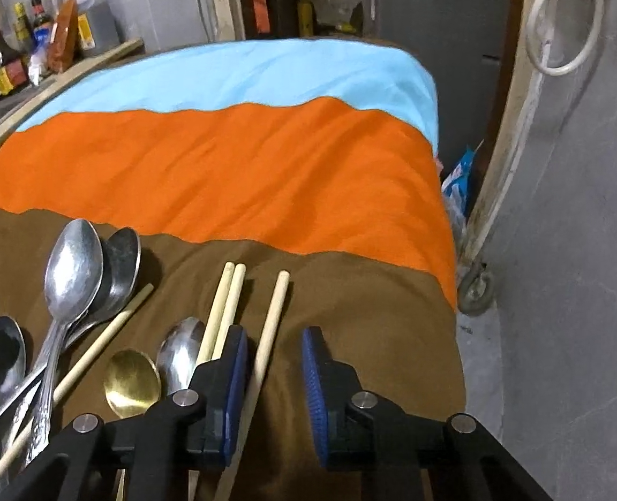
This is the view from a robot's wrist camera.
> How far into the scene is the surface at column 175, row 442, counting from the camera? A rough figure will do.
approx. 6 centimetres
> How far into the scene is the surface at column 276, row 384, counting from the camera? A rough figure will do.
approx. 11 centimetres
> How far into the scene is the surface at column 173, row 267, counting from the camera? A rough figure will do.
approx. 15 centimetres
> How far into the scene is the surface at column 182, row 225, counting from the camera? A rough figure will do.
approx. 17 centimetres
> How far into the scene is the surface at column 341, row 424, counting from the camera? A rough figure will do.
approx. 7 centimetres
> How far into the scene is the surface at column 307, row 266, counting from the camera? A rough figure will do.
approx. 15 centimetres
